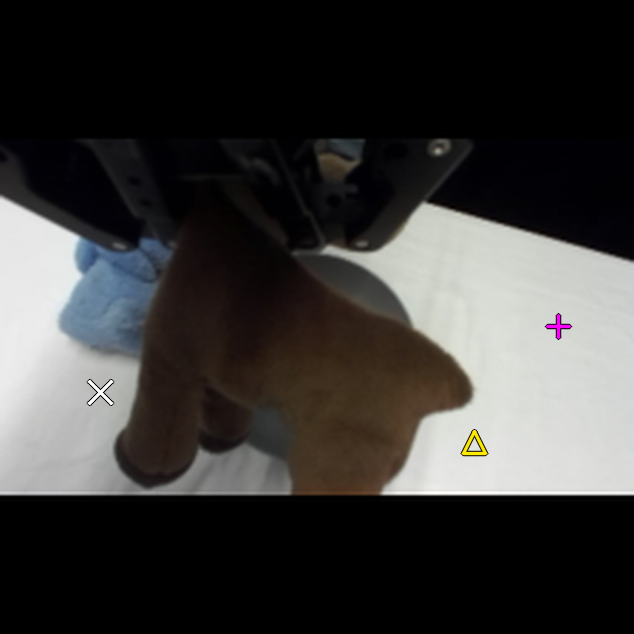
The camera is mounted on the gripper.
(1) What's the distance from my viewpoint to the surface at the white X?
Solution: About 310 millimetres
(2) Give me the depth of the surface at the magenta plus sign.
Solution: About 376 millimetres
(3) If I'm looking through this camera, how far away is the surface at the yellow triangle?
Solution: About 326 millimetres
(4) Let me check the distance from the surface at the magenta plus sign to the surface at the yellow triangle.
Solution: About 167 millimetres
